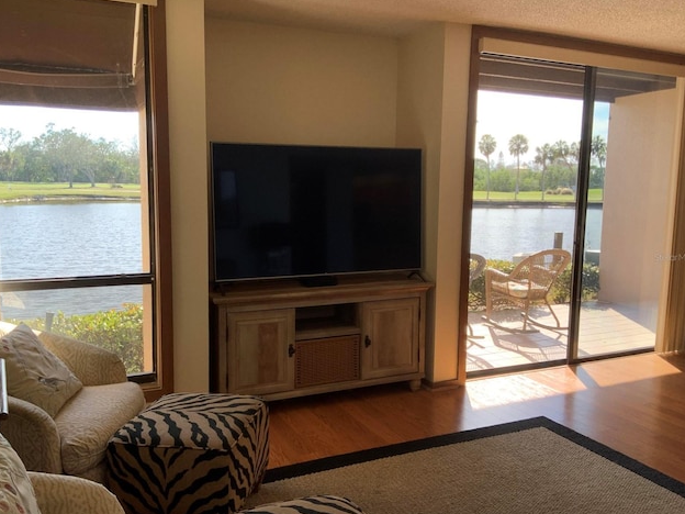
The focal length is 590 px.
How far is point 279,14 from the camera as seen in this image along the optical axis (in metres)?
3.61

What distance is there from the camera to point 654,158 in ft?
15.8

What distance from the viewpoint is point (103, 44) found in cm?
306

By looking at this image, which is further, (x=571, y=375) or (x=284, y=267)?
(x=571, y=375)

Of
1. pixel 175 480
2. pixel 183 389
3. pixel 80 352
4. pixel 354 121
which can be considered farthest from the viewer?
pixel 354 121

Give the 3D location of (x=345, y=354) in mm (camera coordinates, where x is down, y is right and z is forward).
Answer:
(624, 18, 3769)

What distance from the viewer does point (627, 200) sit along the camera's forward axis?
15.6 ft

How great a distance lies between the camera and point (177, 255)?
3.24m

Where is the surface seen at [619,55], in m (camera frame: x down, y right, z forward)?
(-1.48, 2.04, 4.31)

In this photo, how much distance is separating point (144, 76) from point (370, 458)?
232 centimetres

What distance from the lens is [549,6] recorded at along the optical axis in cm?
336

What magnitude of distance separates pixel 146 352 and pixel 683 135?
14.4 ft

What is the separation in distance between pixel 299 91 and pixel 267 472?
95.2 inches

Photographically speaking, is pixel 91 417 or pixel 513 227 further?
pixel 513 227

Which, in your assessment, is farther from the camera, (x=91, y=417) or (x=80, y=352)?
(x=80, y=352)

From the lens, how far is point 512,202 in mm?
4277

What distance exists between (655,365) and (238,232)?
3.45 metres

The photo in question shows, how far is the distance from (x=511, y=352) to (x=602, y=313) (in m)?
0.94

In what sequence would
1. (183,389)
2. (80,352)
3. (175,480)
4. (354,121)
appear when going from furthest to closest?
(354,121) > (183,389) > (80,352) > (175,480)

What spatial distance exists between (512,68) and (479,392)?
2277 millimetres

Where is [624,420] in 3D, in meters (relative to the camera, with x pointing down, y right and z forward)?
(0.97, 1.67, 3.49)

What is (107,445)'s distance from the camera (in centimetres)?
226

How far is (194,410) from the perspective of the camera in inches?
97.5
